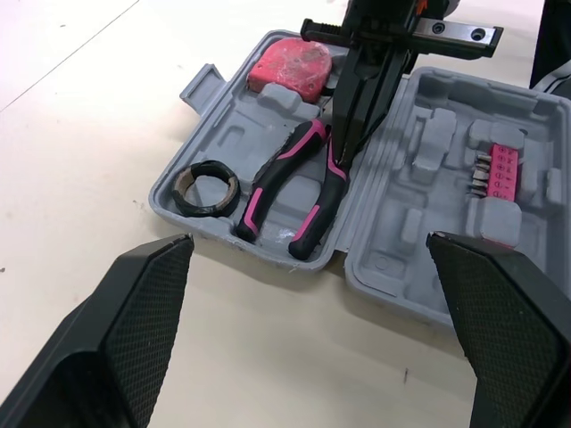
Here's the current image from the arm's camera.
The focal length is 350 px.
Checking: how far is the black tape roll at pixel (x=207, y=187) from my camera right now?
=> About 0.240 m
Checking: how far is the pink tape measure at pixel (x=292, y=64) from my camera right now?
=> About 0.285 m
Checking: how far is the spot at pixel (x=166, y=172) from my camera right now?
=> About 0.234 m
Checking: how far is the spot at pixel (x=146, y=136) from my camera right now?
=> About 0.282 m
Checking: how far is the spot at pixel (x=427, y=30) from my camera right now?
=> About 0.176 m
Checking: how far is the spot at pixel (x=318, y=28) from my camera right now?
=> About 0.216 m
